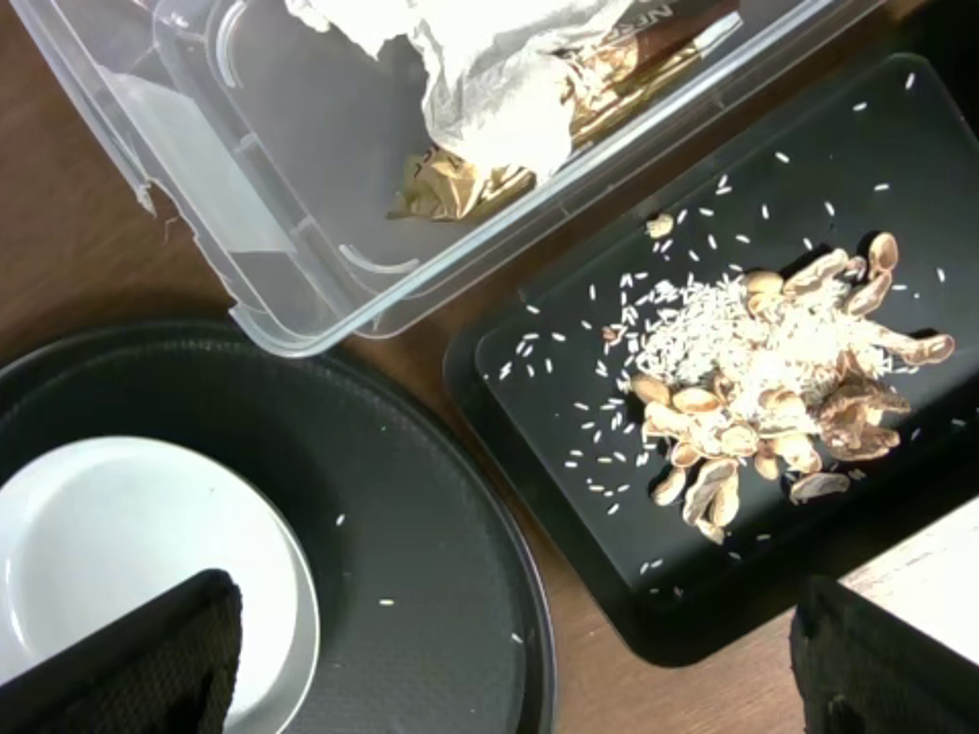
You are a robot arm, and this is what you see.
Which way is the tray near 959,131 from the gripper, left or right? Right.
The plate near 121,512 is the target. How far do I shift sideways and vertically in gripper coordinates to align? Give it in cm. Left 20.5 cm, then down 14.2 cm.
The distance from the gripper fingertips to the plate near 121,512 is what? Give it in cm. Approx. 32.4 cm.
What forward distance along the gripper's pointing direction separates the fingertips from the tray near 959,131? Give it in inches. Approx. 9.7 in.
